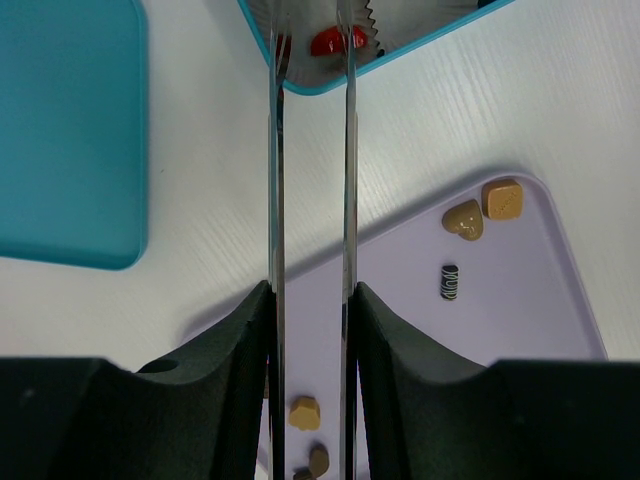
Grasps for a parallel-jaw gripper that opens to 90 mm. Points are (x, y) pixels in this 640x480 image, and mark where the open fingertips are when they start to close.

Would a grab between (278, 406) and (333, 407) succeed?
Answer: Yes

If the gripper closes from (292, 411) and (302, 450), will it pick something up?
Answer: No

